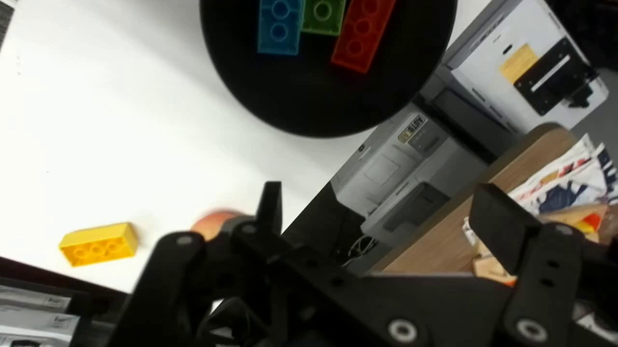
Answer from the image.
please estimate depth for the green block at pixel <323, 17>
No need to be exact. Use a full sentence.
Seen from the camera, the green block at pixel <323, 17> lies at a depth of 27 centimetres.
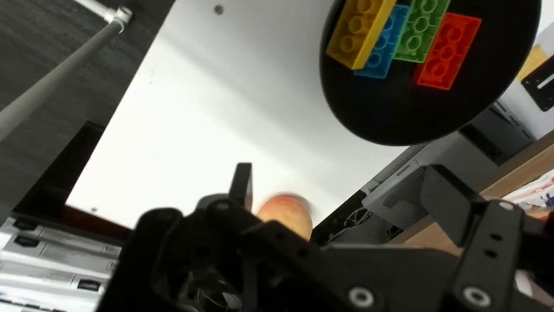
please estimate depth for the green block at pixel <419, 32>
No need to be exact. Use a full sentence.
Seen from the camera, the green block at pixel <419, 32> lies at a depth of 27 centimetres.
